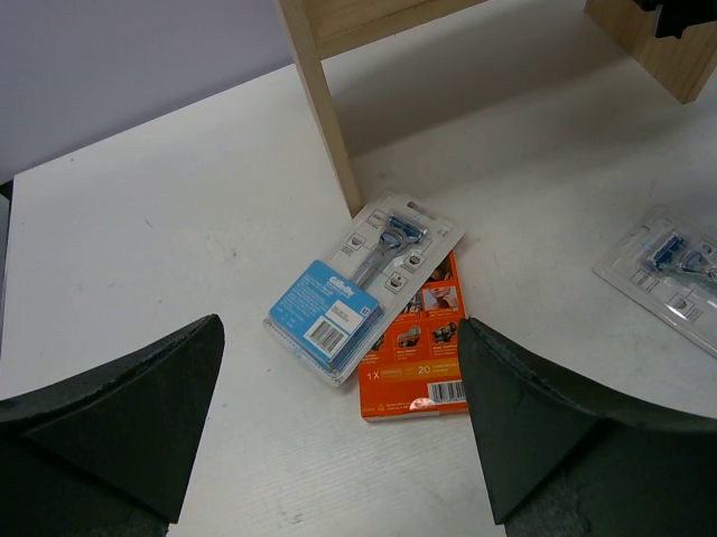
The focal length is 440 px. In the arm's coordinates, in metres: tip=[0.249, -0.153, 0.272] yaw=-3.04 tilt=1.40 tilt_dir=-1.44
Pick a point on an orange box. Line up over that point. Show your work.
Orange box: at (424, 364)
Where the gripper would land: (404, 442)
Offset right in the image ~ 0.021 m
Offset up in the image ~ 0.059 m
Image right, in the arm's axes = (cos(yaw), sin(yaw)) = (cos(-3.04), sin(-3.04)) = (-0.995, -0.101)
Image up, in the arm's axes = (-sin(yaw), cos(yaw)) = (0.101, -0.995)
Move = offset right * image right + offset up * image up = 0.021 * (-0.995, -0.101) + 0.059 * (0.101, -0.995) = (-0.015, -0.061) m
Goal = tip + move = (0.249, -0.153) + (-0.015, -0.061) = (0.234, -0.214) m
Length of the move = sqrt((-0.015)**2 + (-0.061)**2) = 0.063 m
Lined up to begin with (within 0.02 m)? 0.063 >= 0.02, so no
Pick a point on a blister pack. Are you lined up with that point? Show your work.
Blister pack: at (364, 285)
Where the gripper would land: (404, 442)
Offset right in the image ~ -0.028 m
Offset up in the image ~ 0.136 m
Image right, in the arm's axes = (cos(yaw), sin(yaw)) = (cos(-3.04), sin(-3.04)) = (-0.995, -0.101)
Image up, in the arm's axes = (-sin(yaw), cos(yaw)) = (0.101, -0.995)
Move = offset right * image right + offset up * image up = -0.028 * (-0.995, -0.101) + 0.136 * (0.101, -0.995) = (0.042, -0.132) m
Goal = tip + move = (0.249, -0.153) + (0.042, -0.132) = (0.291, -0.285) m
Length of the move = sqrt(0.042**2 + (-0.132)**2) = 0.139 m
Lined up (within 0.02 m)? 0.139 >= 0.02, so no
